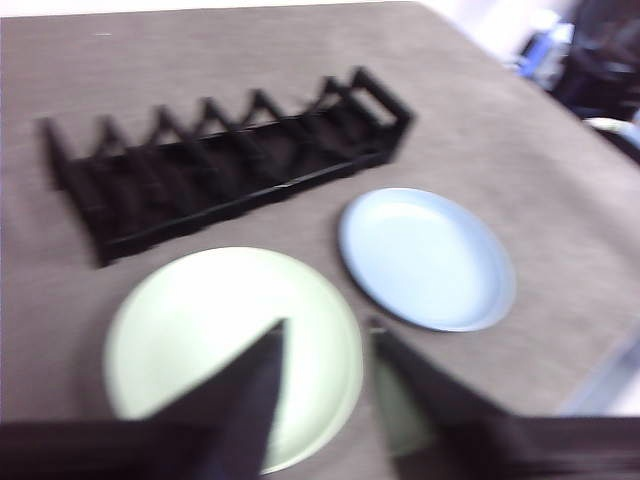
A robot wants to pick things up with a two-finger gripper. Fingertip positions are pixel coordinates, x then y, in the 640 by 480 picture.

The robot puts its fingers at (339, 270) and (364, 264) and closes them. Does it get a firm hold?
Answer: Yes

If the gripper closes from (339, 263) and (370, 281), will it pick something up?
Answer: No

